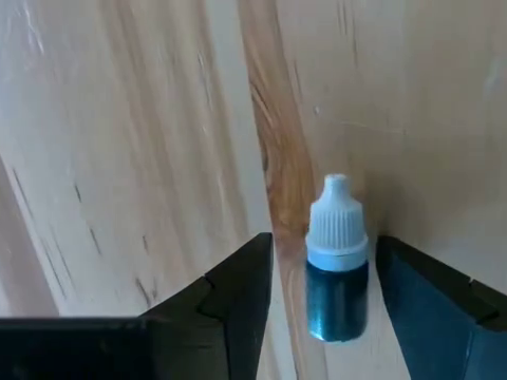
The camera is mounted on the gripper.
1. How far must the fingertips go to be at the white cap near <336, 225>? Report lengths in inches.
0.7 inches
